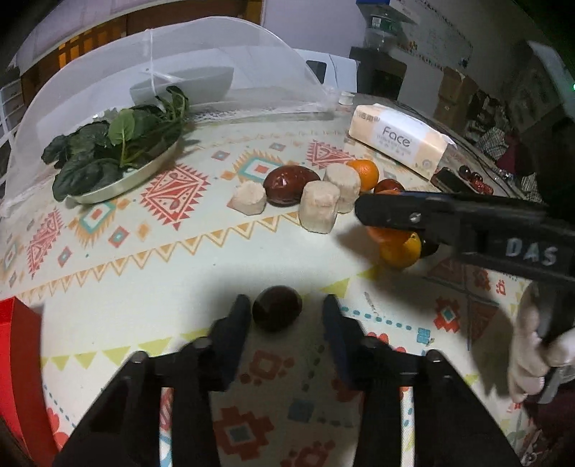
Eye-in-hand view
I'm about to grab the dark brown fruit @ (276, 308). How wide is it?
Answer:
2.8 centimetres
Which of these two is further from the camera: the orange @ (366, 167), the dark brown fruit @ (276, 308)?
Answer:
the orange
